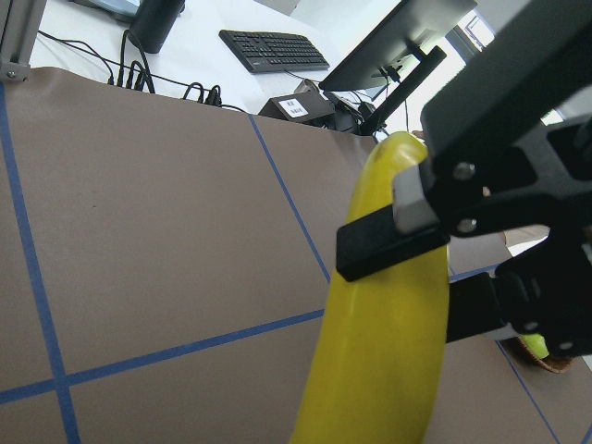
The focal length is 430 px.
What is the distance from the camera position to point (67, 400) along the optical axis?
36.6 centimetres

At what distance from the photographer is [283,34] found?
4.531 ft

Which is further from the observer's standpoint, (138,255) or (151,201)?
(151,201)

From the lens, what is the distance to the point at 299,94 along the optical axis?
107.3 cm

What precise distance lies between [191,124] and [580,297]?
24.05 inches

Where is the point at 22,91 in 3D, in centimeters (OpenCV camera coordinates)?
(-33.1, -16.1, 51.7)

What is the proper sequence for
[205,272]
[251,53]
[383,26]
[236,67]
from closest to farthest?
[205,272]
[383,26]
[236,67]
[251,53]

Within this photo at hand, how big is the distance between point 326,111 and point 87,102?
672 millimetres

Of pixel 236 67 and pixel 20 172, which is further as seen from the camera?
pixel 236 67

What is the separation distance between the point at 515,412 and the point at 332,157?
59.3cm

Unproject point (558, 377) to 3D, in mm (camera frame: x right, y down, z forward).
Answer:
(589, 347, 961)

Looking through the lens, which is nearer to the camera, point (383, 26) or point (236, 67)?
point (383, 26)

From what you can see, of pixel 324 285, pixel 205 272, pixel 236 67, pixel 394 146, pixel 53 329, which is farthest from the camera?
pixel 236 67

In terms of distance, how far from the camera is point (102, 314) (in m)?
0.426

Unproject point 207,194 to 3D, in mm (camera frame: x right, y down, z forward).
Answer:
(-126, -41, 612)

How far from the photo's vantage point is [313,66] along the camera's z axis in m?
1.395

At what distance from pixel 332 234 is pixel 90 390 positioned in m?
0.458

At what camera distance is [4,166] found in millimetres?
450

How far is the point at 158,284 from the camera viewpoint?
0.483 m

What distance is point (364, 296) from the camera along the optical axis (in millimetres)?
147

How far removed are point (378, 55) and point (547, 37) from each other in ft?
3.231

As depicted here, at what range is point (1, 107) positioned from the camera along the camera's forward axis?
0.487 meters

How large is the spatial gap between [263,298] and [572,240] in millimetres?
438
